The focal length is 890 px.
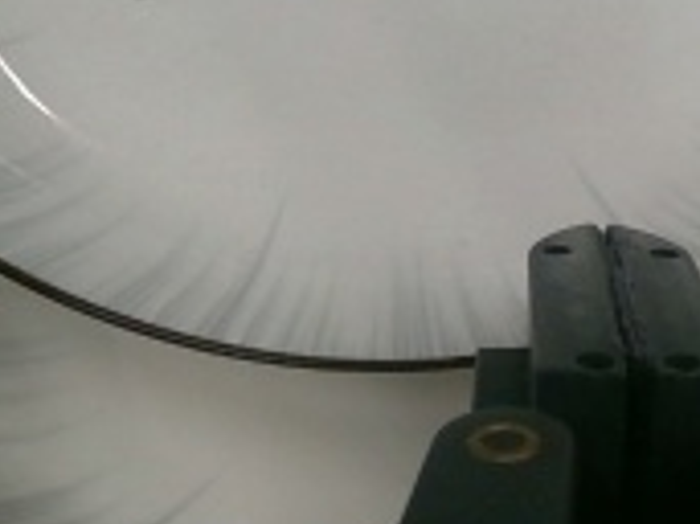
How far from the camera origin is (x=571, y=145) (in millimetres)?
145

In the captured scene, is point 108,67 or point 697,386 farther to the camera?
point 108,67

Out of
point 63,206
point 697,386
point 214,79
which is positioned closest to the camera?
point 697,386

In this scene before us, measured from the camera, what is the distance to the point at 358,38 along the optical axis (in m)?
0.157

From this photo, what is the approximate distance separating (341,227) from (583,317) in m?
0.065

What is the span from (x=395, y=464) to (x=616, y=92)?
0.241 ft

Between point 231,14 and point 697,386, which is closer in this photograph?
point 697,386

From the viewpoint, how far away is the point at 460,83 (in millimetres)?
154

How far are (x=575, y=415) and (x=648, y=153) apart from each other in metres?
0.078

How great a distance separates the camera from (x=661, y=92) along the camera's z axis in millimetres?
145

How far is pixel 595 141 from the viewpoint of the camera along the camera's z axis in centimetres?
14.5

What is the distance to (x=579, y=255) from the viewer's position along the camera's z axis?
0.098 metres

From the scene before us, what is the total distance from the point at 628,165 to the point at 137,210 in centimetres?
7.5

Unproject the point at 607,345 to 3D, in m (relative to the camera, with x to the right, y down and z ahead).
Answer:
(0.023, 0.008, 0.078)

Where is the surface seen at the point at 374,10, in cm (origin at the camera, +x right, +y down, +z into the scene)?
(0.5, -4.4, 15.8)

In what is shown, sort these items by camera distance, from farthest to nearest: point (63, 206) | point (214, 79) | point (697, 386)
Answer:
1. point (214, 79)
2. point (63, 206)
3. point (697, 386)

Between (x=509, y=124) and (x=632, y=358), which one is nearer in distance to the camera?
(x=632, y=358)

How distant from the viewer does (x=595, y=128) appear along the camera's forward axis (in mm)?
146

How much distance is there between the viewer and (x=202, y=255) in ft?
0.443

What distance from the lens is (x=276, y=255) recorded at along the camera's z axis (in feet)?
0.456

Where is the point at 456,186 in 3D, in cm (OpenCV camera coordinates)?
(1.8, -1.2, 14.6)

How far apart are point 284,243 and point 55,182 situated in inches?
1.27

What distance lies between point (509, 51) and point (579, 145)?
2.3 centimetres
